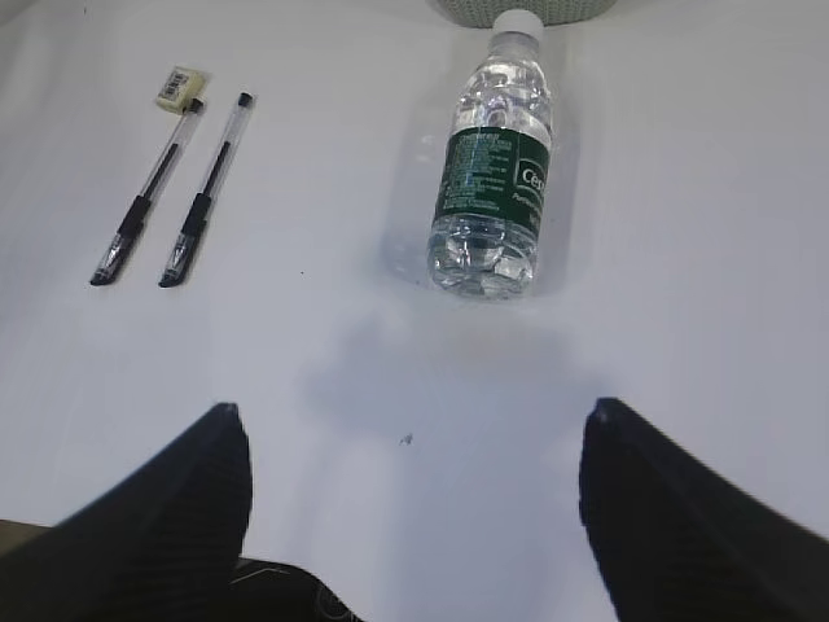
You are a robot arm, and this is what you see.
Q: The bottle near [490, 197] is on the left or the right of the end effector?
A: right
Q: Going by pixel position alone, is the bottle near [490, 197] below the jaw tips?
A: no
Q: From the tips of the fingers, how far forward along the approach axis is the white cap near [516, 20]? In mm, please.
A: about 318 mm
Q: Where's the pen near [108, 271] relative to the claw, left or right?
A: left
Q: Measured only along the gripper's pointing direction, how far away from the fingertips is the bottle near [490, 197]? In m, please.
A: about 0.224 m
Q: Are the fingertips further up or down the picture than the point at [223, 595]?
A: up
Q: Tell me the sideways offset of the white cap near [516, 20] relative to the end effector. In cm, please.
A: 7.0 cm right
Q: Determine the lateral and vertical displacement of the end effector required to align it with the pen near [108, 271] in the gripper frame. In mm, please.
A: 199 mm left and 96 mm down
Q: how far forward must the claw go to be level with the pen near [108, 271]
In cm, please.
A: about 30.3 cm
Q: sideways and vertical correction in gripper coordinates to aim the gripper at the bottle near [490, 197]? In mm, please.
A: 46 mm right and 22 mm down
